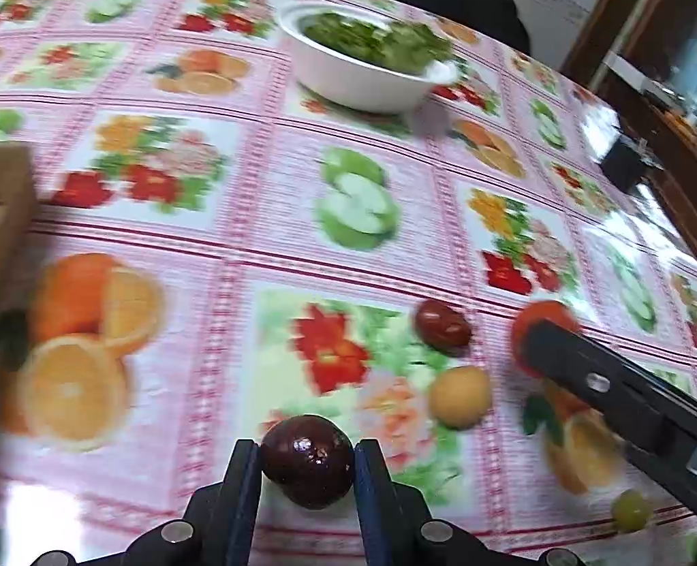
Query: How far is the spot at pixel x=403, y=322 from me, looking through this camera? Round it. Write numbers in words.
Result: Nineteen centimetres
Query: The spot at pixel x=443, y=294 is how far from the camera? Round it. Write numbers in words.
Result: Twenty-one centimetres
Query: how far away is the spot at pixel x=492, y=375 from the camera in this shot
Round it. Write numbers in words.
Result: Nineteen centimetres
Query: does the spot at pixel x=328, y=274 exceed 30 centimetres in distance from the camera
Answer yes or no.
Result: No
